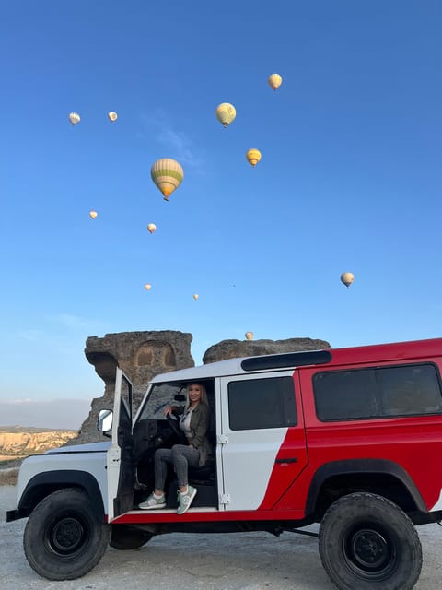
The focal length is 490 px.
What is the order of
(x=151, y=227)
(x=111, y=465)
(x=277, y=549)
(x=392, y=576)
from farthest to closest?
(x=151, y=227)
(x=277, y=549)
(x=111, y=465)
(x=392, y=576)

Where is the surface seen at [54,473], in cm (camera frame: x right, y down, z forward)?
(-192, 205, 564)

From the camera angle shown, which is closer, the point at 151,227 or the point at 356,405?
the point at 356,405

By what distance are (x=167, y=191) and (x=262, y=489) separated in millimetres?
20456

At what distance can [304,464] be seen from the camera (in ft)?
15.7

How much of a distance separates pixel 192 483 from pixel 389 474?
6.68ft

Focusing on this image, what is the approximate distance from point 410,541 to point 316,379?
1.65 metres

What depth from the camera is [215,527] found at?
17.0ft

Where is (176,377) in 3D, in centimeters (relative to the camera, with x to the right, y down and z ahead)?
(-51, 94, 559)

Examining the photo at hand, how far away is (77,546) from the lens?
5457mm

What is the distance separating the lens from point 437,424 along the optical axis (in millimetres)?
4543

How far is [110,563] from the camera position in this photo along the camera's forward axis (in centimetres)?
591

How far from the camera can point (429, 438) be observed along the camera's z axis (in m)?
4.52

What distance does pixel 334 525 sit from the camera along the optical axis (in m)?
4.55

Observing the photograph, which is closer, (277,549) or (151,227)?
(277,549)

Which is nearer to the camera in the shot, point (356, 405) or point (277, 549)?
point (356, 405)

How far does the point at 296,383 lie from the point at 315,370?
0.24m

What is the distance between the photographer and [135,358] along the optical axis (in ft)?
106

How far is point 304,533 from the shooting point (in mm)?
5398

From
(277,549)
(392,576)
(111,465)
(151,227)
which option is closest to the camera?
(392,576)

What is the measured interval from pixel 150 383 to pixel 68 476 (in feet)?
4.55

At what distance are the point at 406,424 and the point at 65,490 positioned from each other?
3790 millimetres

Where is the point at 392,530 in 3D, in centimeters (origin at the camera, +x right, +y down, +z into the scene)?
(155, 212, 441)
